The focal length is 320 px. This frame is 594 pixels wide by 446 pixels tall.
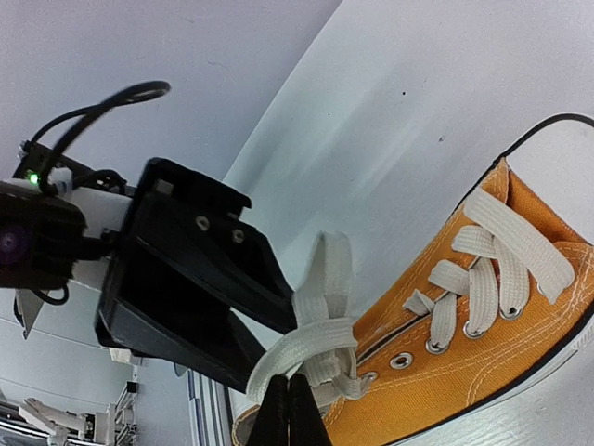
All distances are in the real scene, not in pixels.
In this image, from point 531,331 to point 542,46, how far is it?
175 millimetres

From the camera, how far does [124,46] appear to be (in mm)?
403

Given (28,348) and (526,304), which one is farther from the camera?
(28,348)

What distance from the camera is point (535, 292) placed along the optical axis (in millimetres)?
90

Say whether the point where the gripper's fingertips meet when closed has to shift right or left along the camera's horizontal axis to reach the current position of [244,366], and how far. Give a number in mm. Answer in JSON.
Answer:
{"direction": "left", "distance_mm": 20}

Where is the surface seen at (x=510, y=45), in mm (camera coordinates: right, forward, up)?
(151, 160, 123)

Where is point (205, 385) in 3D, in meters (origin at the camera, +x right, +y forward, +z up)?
(-0.106, 0.356, -0.201)

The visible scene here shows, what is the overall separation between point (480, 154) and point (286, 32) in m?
0.397

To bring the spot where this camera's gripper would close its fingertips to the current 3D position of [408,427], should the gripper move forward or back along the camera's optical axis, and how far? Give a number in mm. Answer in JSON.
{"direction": "forward", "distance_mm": 24}

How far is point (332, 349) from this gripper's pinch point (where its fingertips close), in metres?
0.017

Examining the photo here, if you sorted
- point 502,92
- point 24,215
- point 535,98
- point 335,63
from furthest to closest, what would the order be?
1. point 335,63
2. point 502,92
3. point 535,98
4. point 24,215

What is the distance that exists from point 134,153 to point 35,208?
1.606ft

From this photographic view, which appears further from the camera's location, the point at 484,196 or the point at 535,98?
the point at 535,98

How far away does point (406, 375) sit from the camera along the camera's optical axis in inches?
4.70

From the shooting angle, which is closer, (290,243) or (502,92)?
(502,92)

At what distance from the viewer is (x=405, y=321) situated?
4.74 inches

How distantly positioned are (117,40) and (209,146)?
0.818 feet

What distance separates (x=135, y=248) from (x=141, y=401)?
71.1 cm

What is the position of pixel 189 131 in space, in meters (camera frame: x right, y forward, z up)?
(-0.175, 0.524, 0.161)

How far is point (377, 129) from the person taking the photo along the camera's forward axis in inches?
10.15

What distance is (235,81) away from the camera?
0.482m

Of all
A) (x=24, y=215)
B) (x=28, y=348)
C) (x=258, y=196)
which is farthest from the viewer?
(x=28, y=348)

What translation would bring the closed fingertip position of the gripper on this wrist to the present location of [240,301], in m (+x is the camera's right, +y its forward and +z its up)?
(-0.019, 0.011, 0.025)

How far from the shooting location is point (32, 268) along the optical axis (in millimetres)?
97

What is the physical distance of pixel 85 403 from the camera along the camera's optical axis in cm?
195.5

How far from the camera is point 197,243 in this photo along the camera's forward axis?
112 mm

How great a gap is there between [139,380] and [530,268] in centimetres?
84.9
